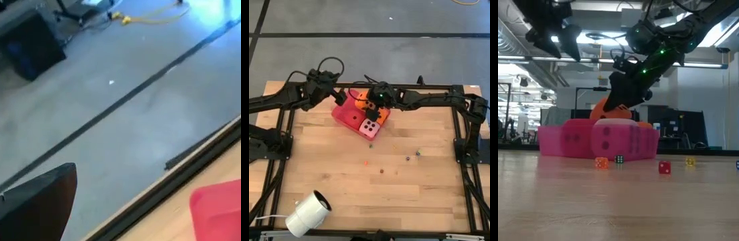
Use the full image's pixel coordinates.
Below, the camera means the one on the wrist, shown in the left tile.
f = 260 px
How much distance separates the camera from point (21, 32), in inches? Close to 90.1 inches.
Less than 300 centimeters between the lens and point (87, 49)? yes
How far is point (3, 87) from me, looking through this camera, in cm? Its depth is about 261.5 centimeters.
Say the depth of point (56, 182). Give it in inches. About 3.5 inches from the camera.
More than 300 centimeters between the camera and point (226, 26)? no
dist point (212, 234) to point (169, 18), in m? Roughly 2.331 meters in a straight line.
